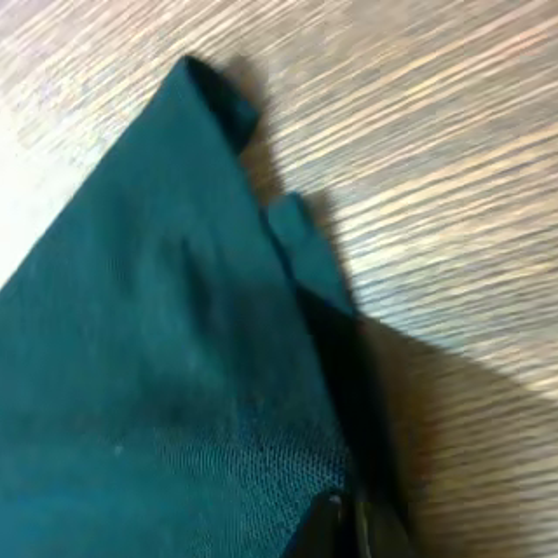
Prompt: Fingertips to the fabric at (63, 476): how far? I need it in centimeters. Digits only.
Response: 12.5

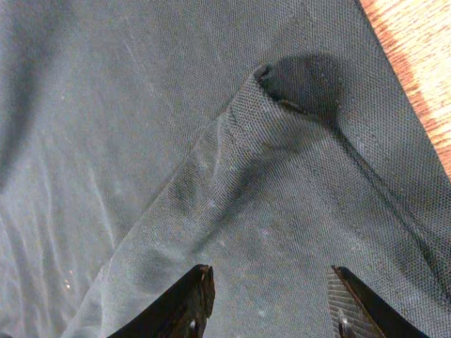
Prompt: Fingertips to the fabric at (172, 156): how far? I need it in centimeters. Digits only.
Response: 8.9

